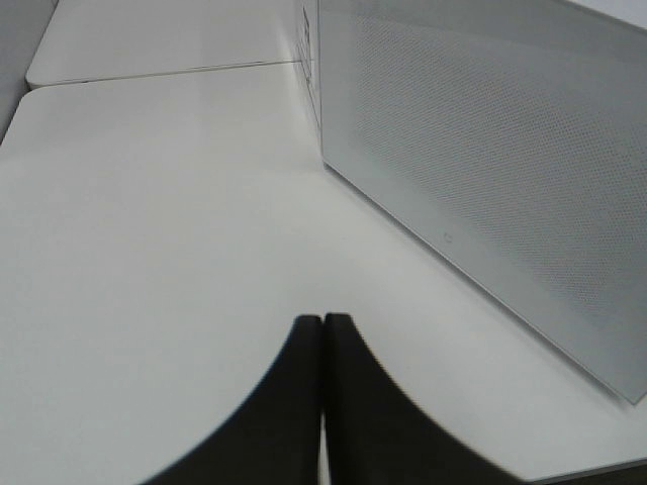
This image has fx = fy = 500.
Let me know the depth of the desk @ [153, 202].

Approximately 50.0 cm

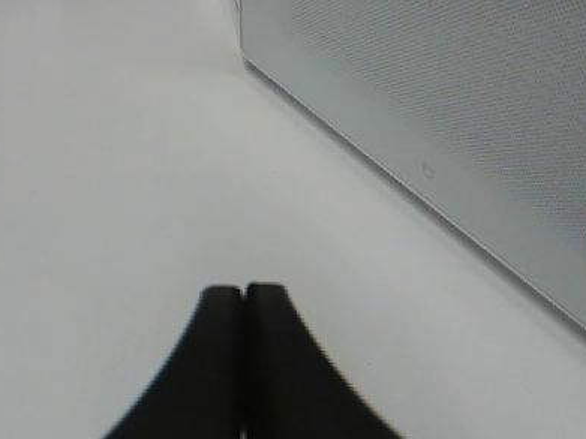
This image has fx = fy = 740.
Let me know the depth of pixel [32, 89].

Approximately 50.1 cm

